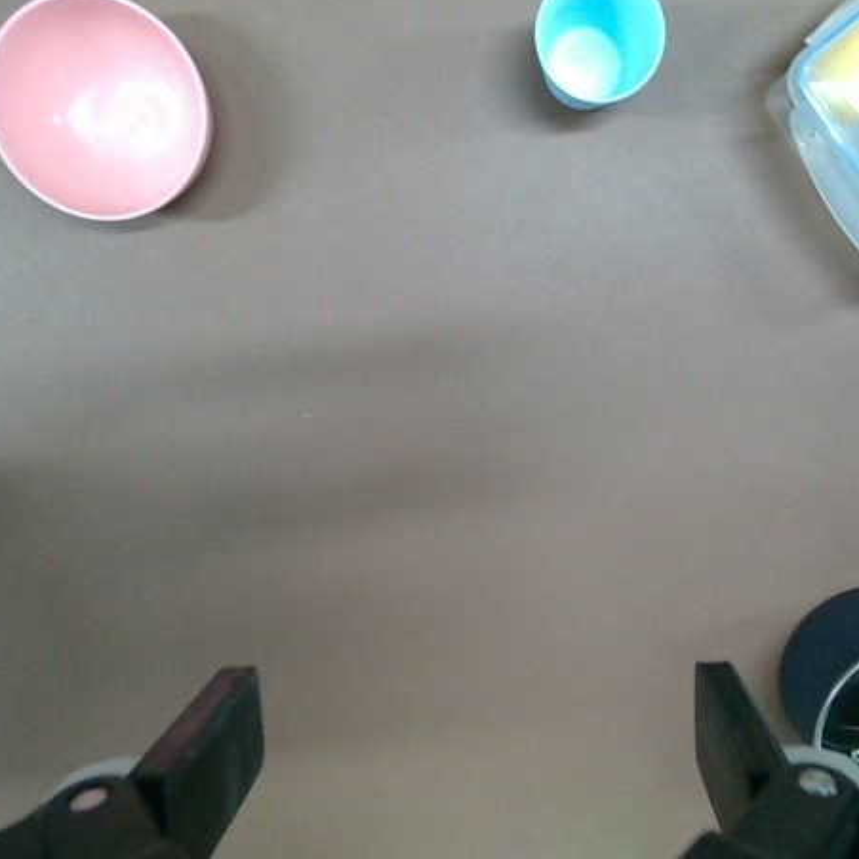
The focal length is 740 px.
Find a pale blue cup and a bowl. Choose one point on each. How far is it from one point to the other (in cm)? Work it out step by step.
Pale blue cup: at (599, 25), depth ≈ 49.8 cm
Bowl: at (96, 98), depth ≈ 49.4 cm
Offset in the image plane ≈ 34.4 cm
Depth offset = 49.8 - 49.4 = 0.4 cm
Total distance = √(offset in the image plane² + depth offset²) = √(34.4² + 0.4²) = 34.4 cm
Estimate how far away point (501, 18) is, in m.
0.506
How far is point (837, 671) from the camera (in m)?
0.536
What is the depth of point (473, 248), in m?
0.538
